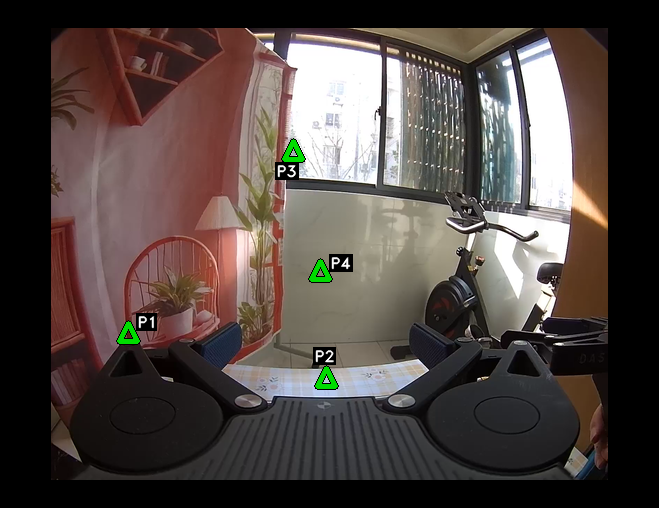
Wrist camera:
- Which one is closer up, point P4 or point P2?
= point P2
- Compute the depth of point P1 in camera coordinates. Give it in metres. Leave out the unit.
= 0.57
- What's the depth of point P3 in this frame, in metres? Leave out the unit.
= 1.53
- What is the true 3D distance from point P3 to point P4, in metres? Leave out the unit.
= 0.78
